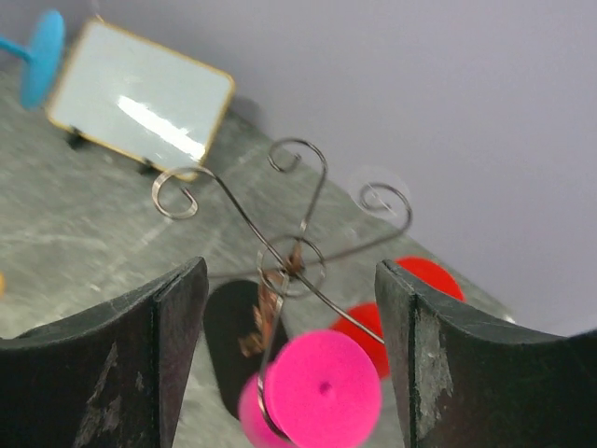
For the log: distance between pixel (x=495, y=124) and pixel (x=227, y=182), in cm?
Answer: approx 47.3cm
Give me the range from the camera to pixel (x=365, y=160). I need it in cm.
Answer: 68.4cm.
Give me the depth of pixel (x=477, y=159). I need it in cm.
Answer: Somewhere near 54.7cm.
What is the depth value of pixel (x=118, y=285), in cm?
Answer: About 57.4cm.
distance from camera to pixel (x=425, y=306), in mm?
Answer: 95mm, roughly.
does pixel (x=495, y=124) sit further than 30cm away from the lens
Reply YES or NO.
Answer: YES
